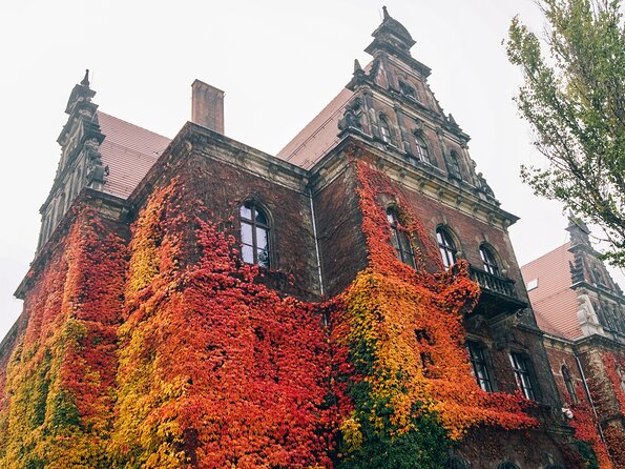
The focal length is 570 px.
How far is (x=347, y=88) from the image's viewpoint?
22.9 meters

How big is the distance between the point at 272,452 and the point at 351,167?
918 centimetres

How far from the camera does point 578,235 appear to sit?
122 ft

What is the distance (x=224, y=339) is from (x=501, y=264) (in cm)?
1218

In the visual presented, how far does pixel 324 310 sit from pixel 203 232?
429 cm

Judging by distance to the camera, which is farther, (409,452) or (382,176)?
(382,176)

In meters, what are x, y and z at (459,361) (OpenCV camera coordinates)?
(4.28, 3.68, 16.64)

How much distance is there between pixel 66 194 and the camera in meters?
23.9

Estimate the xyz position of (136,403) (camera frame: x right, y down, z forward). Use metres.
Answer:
(-4.63, 4.42, 14.84)

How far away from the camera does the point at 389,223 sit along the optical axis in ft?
60.0

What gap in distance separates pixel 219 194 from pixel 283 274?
3.14 m

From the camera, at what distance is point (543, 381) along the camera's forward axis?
20154 millimetres

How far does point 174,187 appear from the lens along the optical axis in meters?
17.3

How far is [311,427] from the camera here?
48.0ft

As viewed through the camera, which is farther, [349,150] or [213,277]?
[349,150]

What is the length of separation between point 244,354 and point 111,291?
620cm

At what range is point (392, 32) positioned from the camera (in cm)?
2602

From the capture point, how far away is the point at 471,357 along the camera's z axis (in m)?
18.1

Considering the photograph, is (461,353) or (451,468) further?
(461,353)

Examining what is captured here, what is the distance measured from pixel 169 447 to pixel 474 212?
14486 mm

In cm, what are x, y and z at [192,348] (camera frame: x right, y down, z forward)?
(-293, 278, 1385)

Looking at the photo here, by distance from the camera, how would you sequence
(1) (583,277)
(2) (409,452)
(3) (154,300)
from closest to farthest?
(2) (409,452)
(3) (154,300)
(1) (583,277)

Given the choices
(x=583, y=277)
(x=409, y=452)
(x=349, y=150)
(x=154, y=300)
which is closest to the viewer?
(x=409, y=452)
